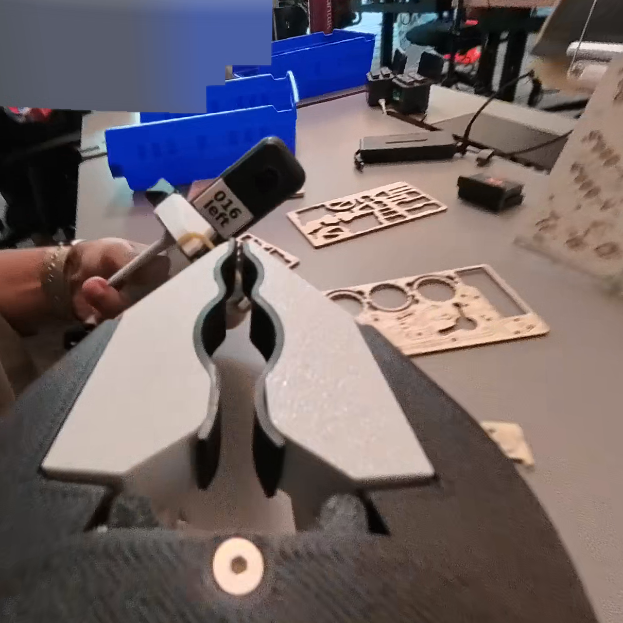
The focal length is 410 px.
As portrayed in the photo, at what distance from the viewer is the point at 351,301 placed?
39.1 centimetres

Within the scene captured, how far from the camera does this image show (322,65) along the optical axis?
2.972 feet

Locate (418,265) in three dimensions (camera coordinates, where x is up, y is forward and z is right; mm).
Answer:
(47, 427, 100)

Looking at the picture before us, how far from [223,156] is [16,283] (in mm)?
382

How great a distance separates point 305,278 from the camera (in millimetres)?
421

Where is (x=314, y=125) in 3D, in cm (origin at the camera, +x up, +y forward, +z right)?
(35.9, 78.3, 0.1)

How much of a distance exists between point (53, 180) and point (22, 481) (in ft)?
4.045

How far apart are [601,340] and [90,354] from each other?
1.204 ft

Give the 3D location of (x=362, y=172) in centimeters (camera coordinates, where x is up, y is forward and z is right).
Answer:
(20.3, 60.5, 6.8)

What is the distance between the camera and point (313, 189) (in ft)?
1.879

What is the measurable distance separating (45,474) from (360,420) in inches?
2.05

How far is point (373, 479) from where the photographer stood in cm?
6.8

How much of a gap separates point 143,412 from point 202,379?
13 mm

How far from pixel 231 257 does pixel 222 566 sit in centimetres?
8.2

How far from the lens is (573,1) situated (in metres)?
0.406

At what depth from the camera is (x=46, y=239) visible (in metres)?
1.115

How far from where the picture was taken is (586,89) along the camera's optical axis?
401 mm

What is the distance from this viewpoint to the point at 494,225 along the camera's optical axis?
1.551 ft
